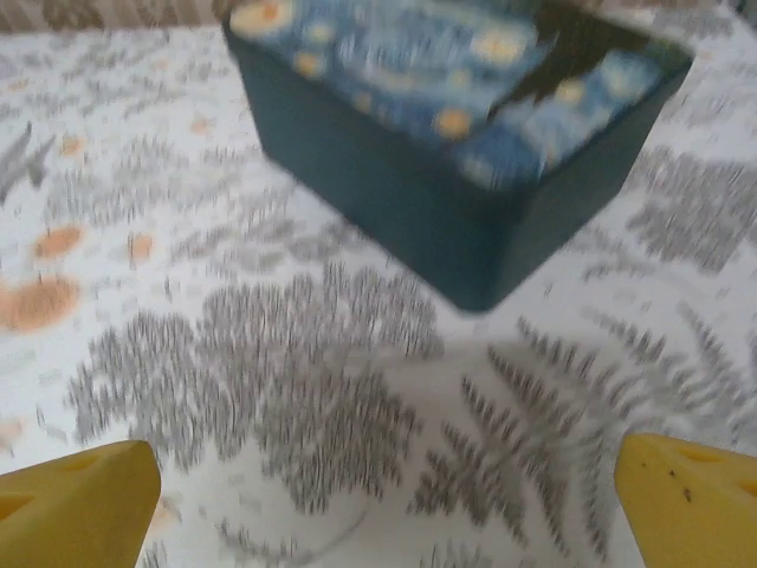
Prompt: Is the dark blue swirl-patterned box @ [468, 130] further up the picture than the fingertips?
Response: Yes.

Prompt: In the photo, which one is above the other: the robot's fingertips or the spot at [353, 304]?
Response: The spot at [353, 304].

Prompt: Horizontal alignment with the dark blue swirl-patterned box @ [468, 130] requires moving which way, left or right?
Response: Right.

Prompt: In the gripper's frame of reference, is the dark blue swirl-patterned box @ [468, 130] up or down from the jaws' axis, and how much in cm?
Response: Up: 5.2 cm.

